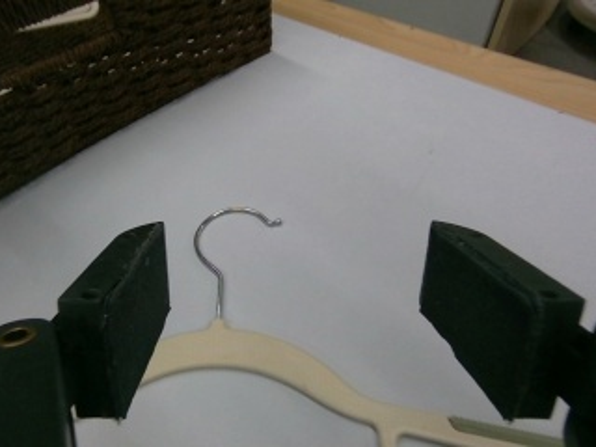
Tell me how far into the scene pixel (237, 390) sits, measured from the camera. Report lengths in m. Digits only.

0.18

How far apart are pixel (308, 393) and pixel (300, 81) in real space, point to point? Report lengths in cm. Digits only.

26

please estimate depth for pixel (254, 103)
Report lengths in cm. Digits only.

33

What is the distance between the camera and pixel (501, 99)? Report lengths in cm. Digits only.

32

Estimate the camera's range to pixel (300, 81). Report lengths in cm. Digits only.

35

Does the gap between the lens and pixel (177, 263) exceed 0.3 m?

Nope

